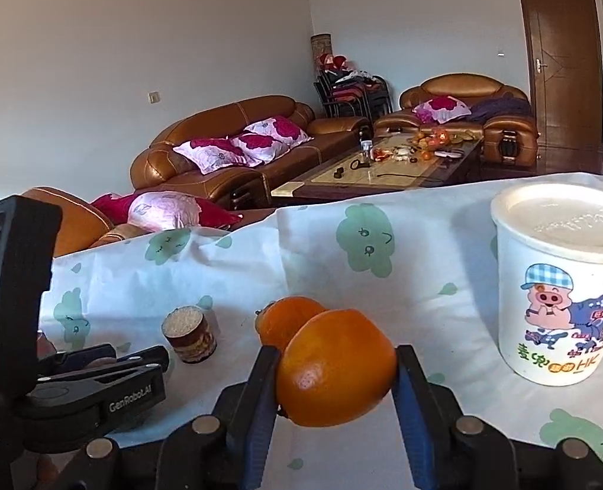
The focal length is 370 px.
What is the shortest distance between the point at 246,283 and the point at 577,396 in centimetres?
24.3

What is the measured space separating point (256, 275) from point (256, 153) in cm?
244.1

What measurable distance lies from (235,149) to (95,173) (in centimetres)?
106.6

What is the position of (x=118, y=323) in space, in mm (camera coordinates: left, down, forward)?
(166, 68, 294)

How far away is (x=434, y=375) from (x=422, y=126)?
326.0cm

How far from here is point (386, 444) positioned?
16.3cm

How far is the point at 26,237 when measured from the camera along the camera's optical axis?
0.112 m

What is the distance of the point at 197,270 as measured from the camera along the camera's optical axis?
11.20 inches

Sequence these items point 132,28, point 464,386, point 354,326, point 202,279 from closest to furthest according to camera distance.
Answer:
1. point 354,326
2. point 464,386
3. point 202,279
4. point 132,28

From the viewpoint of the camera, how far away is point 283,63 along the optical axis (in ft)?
12.393

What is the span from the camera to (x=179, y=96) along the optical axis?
9.243ft

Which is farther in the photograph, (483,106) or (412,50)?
(412,50)

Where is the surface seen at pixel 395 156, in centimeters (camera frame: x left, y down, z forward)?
(-50.7, -48.7, 190.3)

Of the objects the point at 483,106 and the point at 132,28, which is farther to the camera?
the point at 483,106

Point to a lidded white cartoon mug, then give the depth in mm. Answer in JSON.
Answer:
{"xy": [567, 293], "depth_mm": 133}

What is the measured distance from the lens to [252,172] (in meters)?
2.316

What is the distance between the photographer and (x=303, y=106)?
375.2 centimetres

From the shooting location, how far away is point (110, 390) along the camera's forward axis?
129 mm
